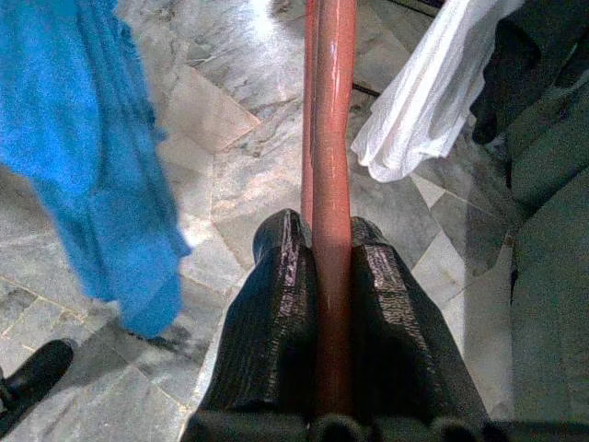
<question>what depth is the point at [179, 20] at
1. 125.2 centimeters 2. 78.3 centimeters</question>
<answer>1.</answer>
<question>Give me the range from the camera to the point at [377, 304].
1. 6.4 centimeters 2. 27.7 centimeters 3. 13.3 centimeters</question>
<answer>1.</answer>
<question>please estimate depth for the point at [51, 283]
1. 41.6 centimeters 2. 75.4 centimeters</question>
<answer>2.</answer>
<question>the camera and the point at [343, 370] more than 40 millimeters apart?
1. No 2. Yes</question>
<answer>2.</answer>
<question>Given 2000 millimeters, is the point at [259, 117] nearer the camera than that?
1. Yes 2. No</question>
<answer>1.</answer>
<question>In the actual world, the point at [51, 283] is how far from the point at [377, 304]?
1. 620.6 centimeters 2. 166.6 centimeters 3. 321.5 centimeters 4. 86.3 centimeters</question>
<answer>4.</answer>
